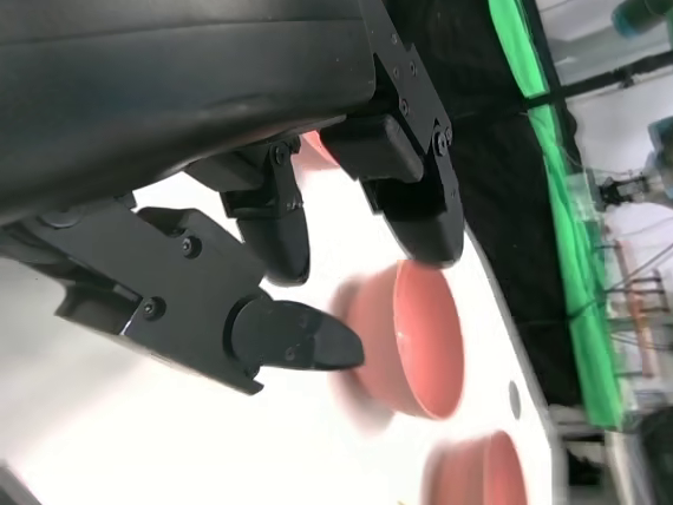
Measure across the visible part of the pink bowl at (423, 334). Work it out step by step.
True size ≈ 10.2 cm
Edges: (394, 265), (418, 416)
Size in the image = sqrt((418 - 394)^2 + (416 - 265)^2) = 153 px
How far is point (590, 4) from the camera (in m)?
1.974
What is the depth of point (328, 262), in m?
0.343
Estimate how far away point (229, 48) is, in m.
0.064
